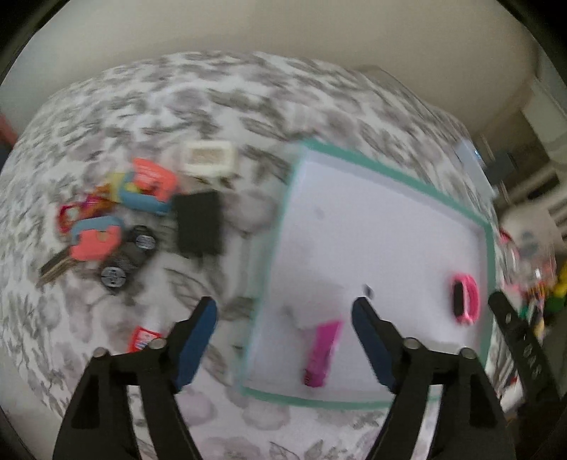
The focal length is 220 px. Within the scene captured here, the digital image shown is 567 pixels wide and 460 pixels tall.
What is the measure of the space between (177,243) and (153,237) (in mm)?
32

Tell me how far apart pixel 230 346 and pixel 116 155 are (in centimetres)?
27.0

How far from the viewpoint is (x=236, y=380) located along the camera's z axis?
0.16m

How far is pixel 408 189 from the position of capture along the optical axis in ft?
0.71

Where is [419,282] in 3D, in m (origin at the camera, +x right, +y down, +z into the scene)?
(0.148, 0.042, 0.199)

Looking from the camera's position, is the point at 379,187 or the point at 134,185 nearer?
the point at 134,185

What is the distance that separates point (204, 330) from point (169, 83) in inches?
14.91

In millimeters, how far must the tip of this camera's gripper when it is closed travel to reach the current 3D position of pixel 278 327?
57

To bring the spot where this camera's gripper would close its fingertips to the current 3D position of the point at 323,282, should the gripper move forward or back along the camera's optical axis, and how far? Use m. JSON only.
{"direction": "forward", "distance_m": 0.058}

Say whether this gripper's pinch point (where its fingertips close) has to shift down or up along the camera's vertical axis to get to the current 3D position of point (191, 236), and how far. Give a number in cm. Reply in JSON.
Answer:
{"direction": "up", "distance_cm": 4.1}

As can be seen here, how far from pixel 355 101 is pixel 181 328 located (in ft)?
1.17

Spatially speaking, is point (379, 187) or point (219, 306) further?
point (379, 187)

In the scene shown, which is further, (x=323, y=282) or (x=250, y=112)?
(x=250, y=112)

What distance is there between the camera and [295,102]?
252mm

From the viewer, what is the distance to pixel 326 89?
27.2cm

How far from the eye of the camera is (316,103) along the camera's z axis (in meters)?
0.26

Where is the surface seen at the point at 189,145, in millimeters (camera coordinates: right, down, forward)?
(-92, -96, 185)

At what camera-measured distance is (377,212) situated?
0.21 meters

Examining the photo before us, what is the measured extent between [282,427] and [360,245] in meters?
0.19

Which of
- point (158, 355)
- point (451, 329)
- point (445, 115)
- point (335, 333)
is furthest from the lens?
point (445, 115)

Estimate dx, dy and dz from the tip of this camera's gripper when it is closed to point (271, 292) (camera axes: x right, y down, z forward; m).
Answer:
(-0.009, 0.007, 0.051)

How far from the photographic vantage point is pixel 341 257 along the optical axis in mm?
197

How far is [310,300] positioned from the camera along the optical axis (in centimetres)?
18.3

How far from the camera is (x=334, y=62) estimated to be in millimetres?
323

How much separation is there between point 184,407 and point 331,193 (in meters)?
0.26

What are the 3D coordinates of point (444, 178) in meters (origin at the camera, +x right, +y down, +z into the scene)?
(0.246, -0.098, 0.253)

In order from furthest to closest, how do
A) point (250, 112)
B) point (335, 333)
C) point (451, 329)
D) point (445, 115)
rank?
point (445, 115) > point (250, 112) > point (451, 329) > point (335, 333)
